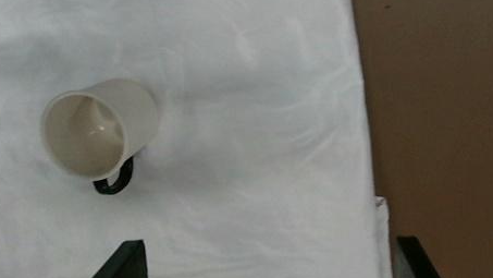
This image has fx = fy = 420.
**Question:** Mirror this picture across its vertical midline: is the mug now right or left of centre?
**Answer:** Right

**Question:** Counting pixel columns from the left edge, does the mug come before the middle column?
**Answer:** Yes

